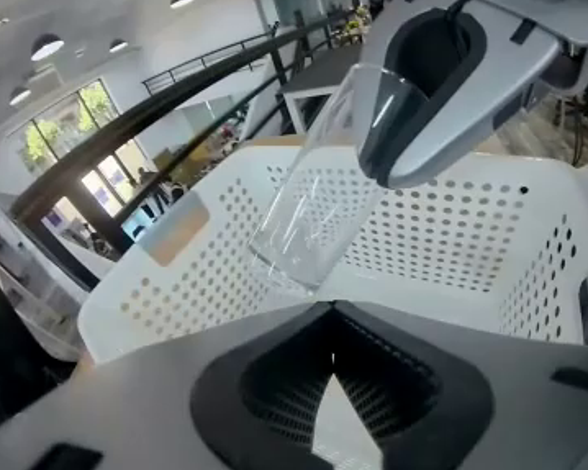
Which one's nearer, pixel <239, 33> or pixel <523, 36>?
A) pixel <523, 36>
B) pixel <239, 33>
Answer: A
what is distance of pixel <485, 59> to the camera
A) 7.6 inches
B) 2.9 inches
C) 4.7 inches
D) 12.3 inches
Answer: B
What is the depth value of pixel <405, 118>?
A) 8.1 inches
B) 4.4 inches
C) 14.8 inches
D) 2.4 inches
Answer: B
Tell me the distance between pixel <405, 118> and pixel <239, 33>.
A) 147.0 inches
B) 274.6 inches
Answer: B
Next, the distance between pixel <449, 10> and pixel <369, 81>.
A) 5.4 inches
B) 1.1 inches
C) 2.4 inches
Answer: C
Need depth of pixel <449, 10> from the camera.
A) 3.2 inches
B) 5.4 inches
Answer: A
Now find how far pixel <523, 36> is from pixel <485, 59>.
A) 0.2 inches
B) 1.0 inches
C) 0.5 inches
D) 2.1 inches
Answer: B
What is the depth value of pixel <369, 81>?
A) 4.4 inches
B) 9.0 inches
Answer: A
